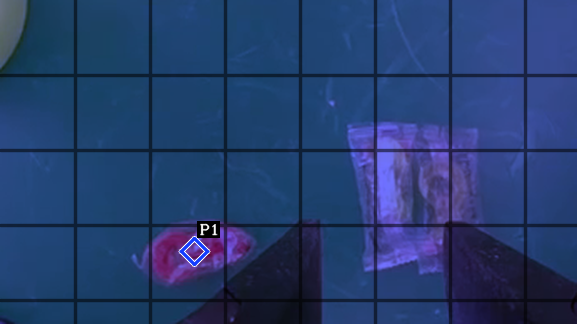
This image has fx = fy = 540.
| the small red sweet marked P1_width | 0.027 m |
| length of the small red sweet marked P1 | 0.057 m |
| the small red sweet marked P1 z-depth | 0.285 m |
